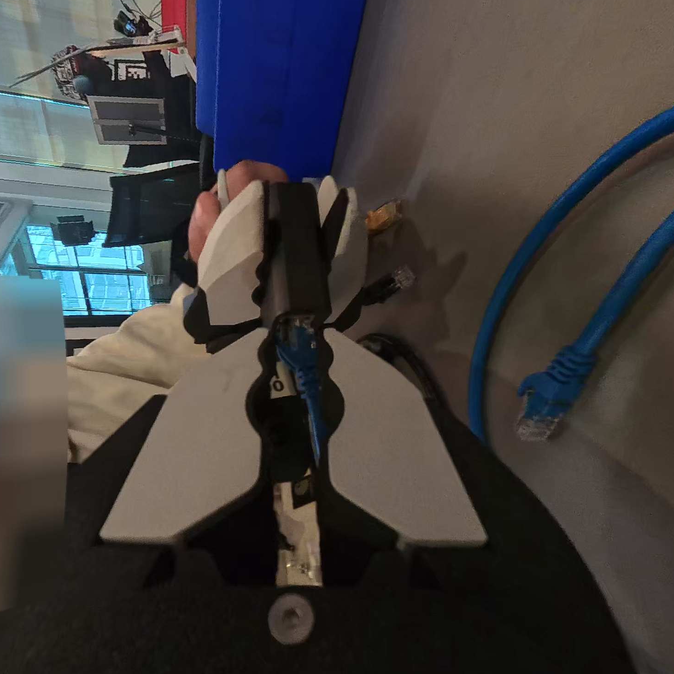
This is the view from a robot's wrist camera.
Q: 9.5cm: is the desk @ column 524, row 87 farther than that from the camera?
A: yes
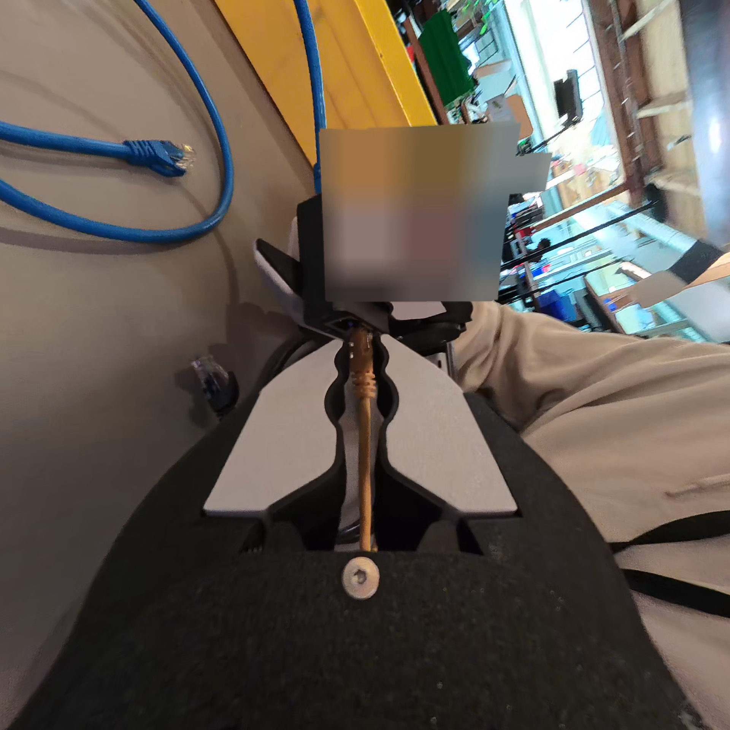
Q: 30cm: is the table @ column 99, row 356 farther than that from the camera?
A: no
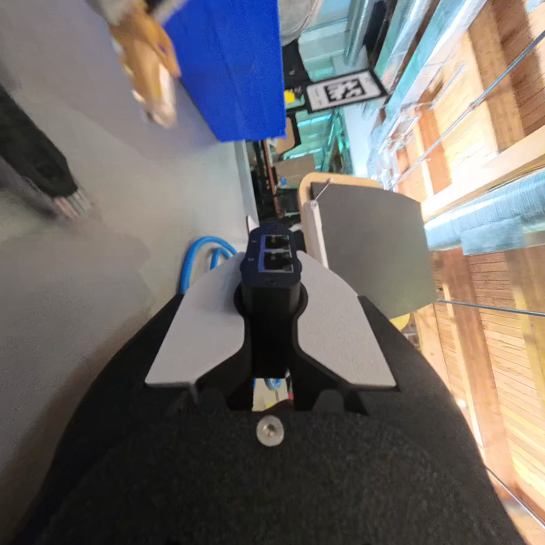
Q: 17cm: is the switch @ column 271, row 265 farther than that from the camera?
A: no
